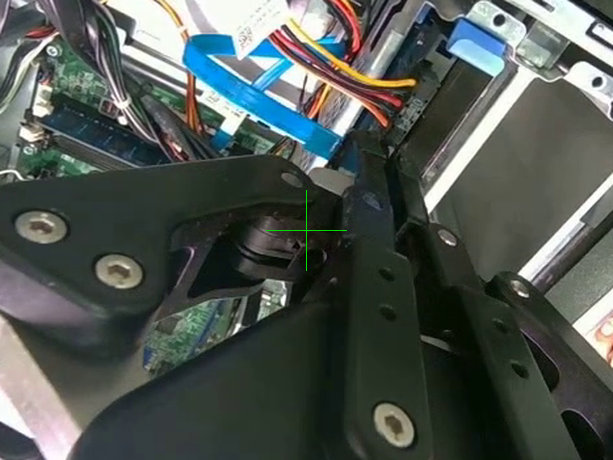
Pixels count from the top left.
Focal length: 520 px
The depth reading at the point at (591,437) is 9.4 cm.
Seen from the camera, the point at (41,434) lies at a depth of 6.8 cm.
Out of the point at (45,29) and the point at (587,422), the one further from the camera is the point at (45,29).
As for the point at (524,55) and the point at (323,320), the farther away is the point at (524,55).
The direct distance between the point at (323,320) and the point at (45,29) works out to 26.1 cm.
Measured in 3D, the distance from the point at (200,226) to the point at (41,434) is 3.8 cm.
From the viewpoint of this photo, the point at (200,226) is 9.1 cm away.
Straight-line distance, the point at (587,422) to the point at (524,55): 10.3 cm.
